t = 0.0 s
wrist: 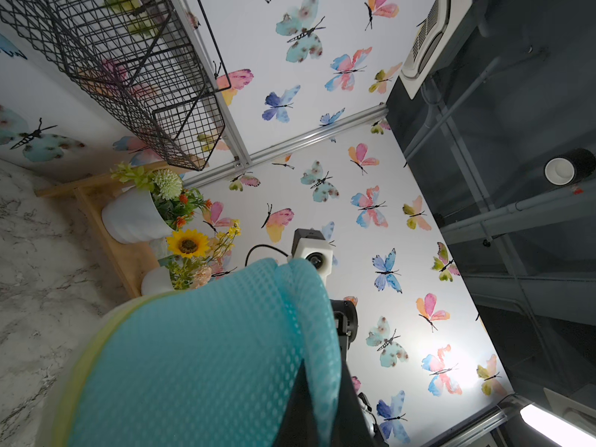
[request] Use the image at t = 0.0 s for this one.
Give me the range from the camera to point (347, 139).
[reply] Roughly 909 mm
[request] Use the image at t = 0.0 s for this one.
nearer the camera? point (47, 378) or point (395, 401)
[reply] Point (47, 378)
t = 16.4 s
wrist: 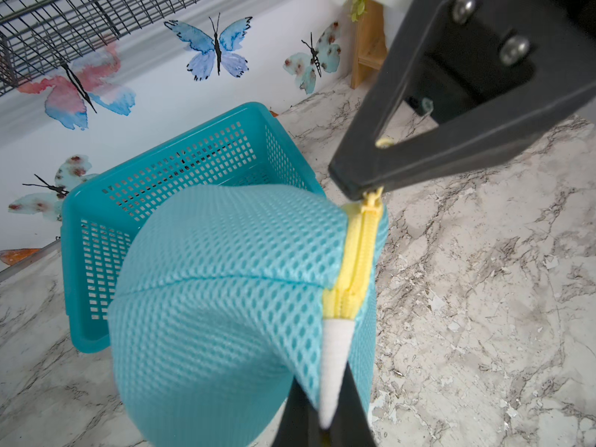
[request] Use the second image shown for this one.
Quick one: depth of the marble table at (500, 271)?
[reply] Roughly 357 mm
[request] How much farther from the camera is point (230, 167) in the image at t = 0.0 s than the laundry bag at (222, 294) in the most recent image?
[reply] 798 mm
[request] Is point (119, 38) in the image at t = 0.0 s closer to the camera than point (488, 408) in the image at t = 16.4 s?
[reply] No
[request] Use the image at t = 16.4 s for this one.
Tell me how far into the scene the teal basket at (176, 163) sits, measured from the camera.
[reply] Roughly 466 mm
